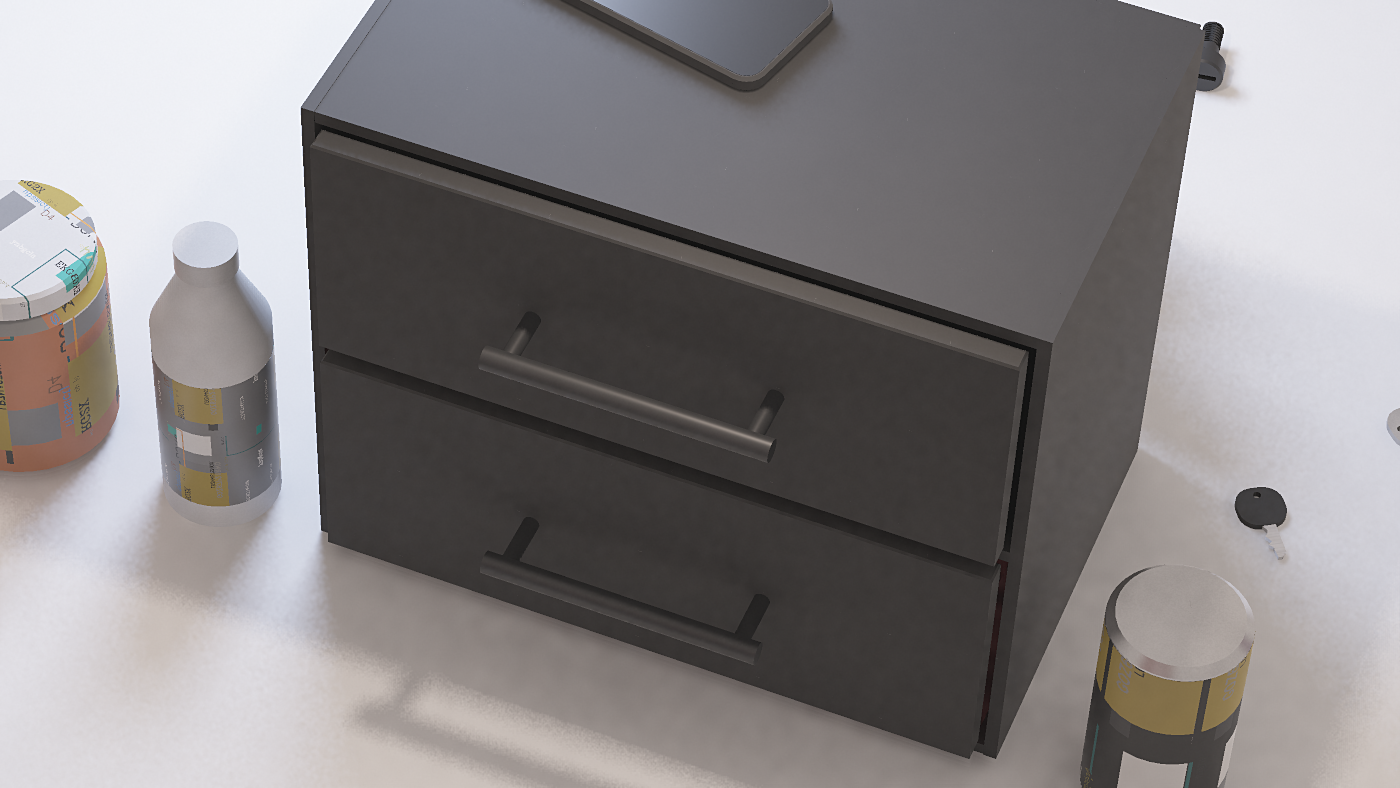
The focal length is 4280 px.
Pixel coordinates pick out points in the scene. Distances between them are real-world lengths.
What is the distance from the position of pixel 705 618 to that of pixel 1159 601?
21.7cm

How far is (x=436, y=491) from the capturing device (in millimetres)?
1976

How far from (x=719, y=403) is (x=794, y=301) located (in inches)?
3.26

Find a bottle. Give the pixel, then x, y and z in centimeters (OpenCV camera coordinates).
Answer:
(215, 383), at (-22.4, -0.5, 197.6)

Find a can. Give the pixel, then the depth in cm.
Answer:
(1168, 681), 185.6 cm

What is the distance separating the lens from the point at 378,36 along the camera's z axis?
1879 millimetres

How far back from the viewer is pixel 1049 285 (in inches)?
70.43

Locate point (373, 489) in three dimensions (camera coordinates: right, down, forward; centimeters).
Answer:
(-15.2, 4.5, 199.3)

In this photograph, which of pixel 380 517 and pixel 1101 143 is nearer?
pixel 1101 143

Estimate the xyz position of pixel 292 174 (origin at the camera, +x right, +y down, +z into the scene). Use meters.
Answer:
(-0.211, -0.114, 2.215)

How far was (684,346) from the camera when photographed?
1839 millimetres

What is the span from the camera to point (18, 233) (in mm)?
2011

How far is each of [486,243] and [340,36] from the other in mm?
473

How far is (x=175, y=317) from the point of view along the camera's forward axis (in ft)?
6.442

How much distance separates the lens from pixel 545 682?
1993 millimetres

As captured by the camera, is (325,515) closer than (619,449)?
No

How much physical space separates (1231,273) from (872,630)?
0.370 m

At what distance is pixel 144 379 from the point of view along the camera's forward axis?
211.4 centimetres
